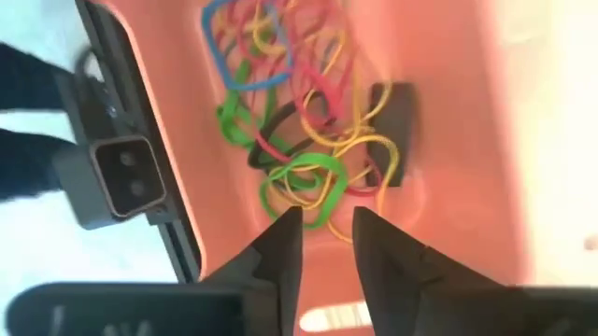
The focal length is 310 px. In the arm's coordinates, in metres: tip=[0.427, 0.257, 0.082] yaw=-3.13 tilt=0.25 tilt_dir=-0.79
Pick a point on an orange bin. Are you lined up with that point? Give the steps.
Orange bin: at (492, 201)
Going straight down, the gripper lands at: (337, 179)
Gap right in the picture: about 0.093 m
Gap up in the picture: about -0.013 m
Picture right, in the arm's axes = (cos(yaw), sin(yaw)) = (cos(-3.13), sin(-3.13)) = (-1.000, -0.012)
Picture up, in the arm's axes = (-sin(yaw), cos(yaw)) = (0.012, -1.000)
Move = gap right * picture right + gap up * picture up = 0.093 * (-1.000, -0.012) + (-0.013) * (0.012, -1.000) = (-0.093, 0.012) m
Target = tip + move = (0.427, 0.257) + (-0.093, 0.012) = (0.334, 0.269) m
Length of the move = sqrt((-0.093)^2 + 0.012^2) = 0.094 m
Lined up (within 0.02 m)? 0.094 >= 0.02, so no
